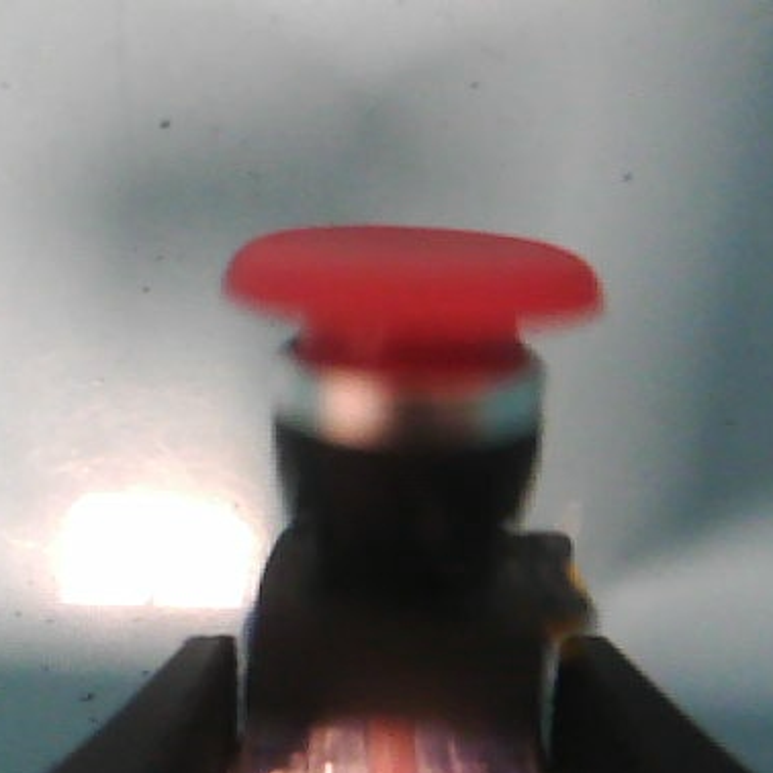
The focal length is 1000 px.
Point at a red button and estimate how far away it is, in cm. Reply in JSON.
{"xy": [383, 295], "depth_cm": 9.9}
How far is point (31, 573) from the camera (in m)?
0.158
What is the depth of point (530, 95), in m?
0.134
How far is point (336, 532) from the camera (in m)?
0.105
